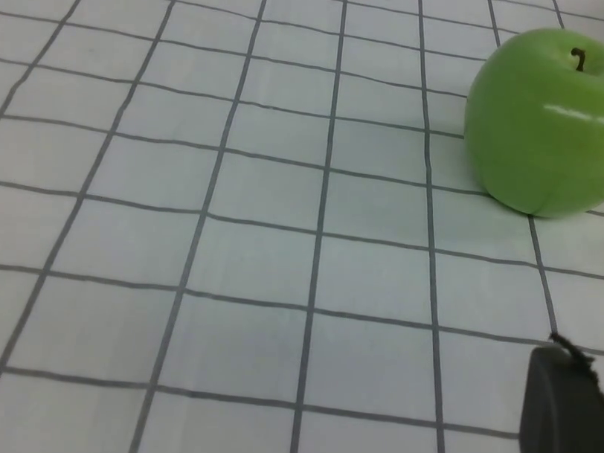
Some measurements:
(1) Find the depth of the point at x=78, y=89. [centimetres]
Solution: approx. 32.1 centimetres
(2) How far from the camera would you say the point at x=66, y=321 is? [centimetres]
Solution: approx. 23.3 centimetres
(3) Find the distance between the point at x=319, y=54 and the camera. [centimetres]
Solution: approx. 37.1 centimetres
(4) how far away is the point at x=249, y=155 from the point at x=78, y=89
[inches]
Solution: approx. 3.5 inches
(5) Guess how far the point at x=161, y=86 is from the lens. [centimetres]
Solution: approx. 33.2 centimetres
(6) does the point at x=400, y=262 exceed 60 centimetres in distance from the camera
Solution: no
